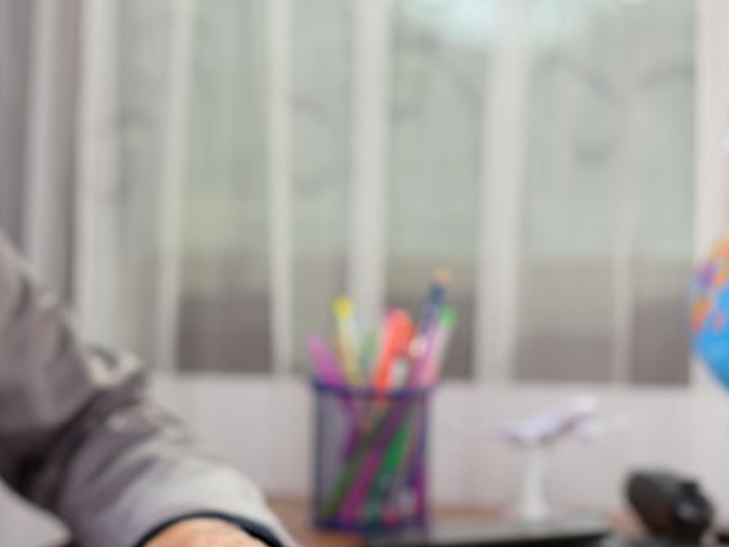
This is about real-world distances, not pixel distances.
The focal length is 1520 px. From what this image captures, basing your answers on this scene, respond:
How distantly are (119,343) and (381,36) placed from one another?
0.42m

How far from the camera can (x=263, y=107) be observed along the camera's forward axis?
5.24 ft

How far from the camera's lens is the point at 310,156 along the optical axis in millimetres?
1586

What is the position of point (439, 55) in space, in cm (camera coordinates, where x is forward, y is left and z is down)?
(157, -8, -22)

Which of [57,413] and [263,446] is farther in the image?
[263,446]

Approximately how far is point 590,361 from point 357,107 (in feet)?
1.14

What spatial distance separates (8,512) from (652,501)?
72cm

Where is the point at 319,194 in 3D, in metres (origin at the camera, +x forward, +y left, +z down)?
(1.59, 0.05, -0.08)

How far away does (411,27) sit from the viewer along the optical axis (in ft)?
5.15

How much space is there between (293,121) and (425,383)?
0.37 m

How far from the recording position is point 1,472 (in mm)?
1296

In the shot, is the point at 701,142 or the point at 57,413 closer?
the point at 57,413

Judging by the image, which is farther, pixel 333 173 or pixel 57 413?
pixel 333 173

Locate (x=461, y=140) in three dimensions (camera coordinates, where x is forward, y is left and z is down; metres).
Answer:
(1.57, -0.10, -0.14)

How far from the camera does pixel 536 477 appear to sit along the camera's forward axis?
139 cm

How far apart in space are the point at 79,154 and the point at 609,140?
55 cm

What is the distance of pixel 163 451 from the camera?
1.18 meters

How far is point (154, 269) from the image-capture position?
1610 mm

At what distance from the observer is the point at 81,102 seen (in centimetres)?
160

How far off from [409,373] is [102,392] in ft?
0.90

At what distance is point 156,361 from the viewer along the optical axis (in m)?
1.60
